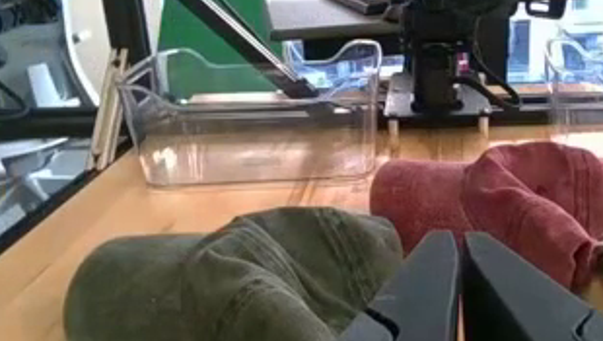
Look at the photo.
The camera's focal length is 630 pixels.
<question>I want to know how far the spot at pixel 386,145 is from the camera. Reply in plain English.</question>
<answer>Looks like 718 mm.</answer>
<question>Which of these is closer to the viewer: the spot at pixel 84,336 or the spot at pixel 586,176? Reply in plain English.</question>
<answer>The spot at pixel 84,336 is closest.</answer>
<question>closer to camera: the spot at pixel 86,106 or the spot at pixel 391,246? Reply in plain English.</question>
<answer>The spot at pixel 391,246 is closer.</answer>
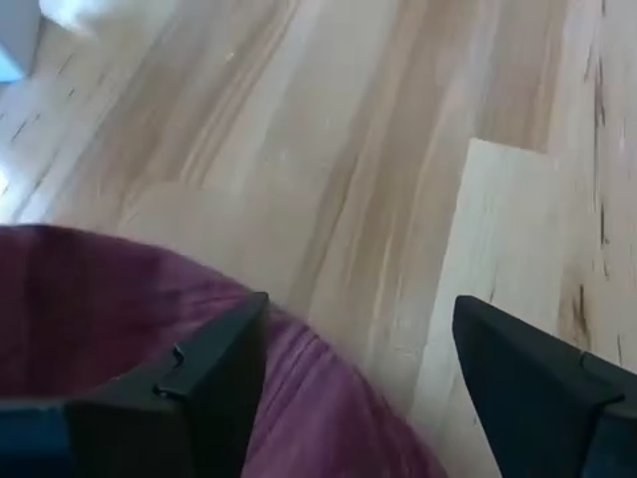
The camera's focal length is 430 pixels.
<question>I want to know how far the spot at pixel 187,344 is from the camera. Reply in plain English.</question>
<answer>Looks like 75 mm.</answer>
